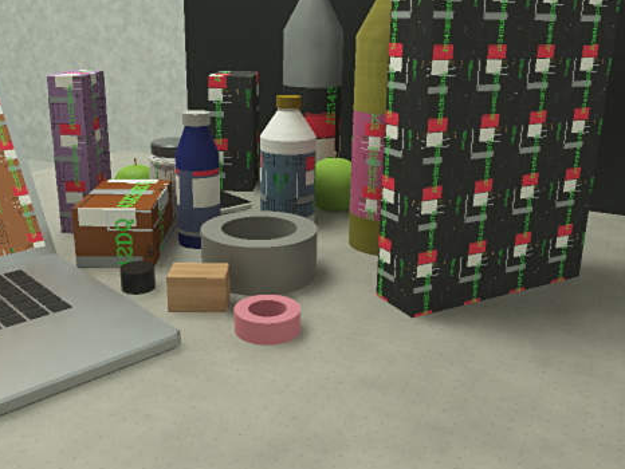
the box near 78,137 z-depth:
0.713m
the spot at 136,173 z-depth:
0.833m
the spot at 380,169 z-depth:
0.671m
